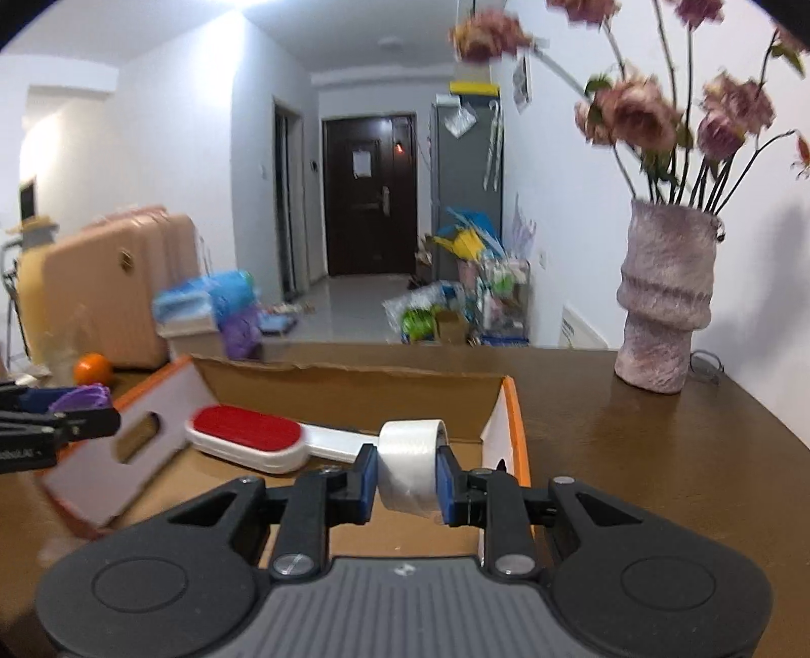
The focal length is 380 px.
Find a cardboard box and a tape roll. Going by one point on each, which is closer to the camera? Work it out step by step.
Cardboard box: at (116, 481), depth ≈ 23.4 cm
Tape roll: at (406, 448), depth ≈ 13.5 cm
Comparison: 13.5 < 23.4
Answer: tape roll
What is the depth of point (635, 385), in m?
0.425
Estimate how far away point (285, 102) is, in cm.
292.5
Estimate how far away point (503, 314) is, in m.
1.993
